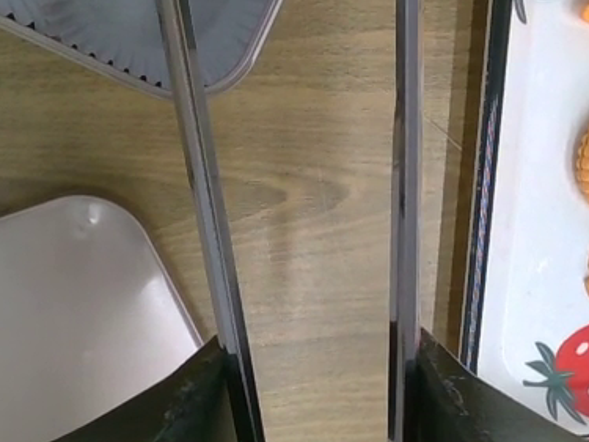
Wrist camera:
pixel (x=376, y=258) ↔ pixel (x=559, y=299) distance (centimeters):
8.3
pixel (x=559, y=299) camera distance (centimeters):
25.3
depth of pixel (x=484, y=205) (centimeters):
22.5
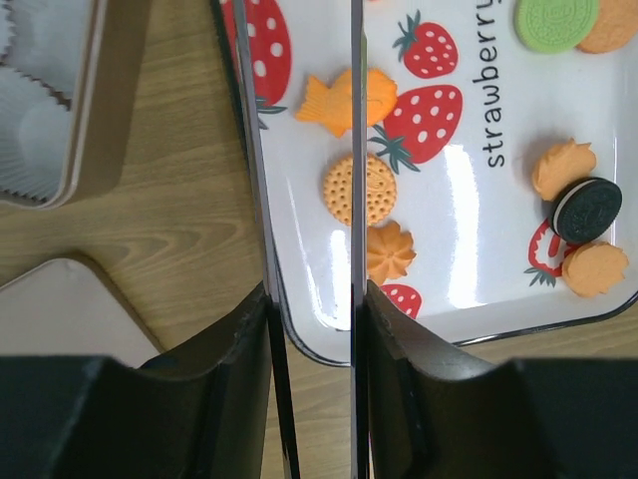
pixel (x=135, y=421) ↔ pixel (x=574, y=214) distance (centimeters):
28.1
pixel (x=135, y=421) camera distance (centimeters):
4.6
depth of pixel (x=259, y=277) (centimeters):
28.2
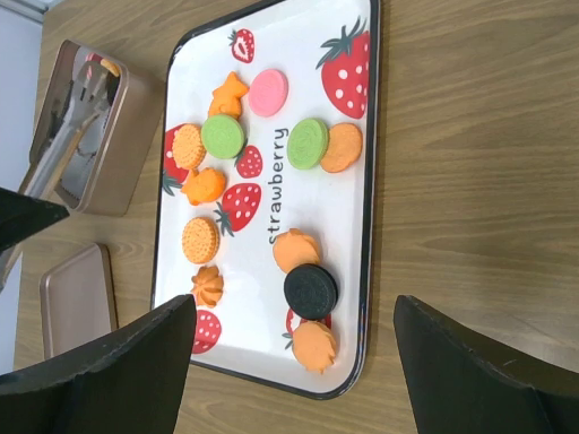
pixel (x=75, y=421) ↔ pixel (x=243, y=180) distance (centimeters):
37.7
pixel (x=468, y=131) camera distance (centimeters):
31.2
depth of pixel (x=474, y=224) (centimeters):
30.2
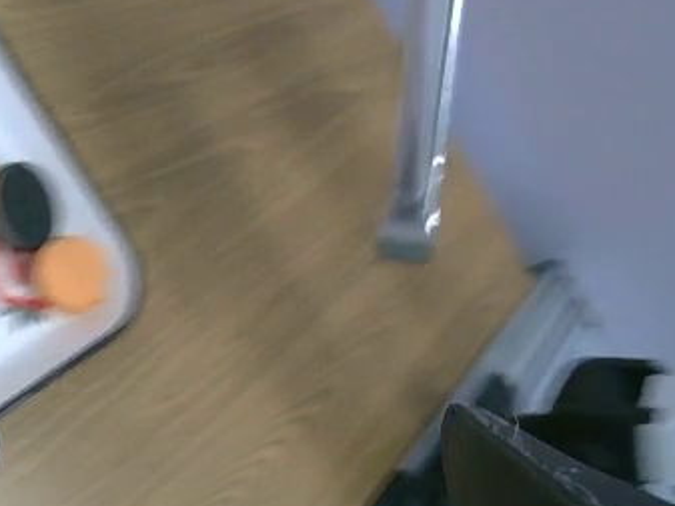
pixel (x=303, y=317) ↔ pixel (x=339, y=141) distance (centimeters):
17.4
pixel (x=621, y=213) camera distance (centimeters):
81.3
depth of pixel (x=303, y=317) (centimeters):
55.1
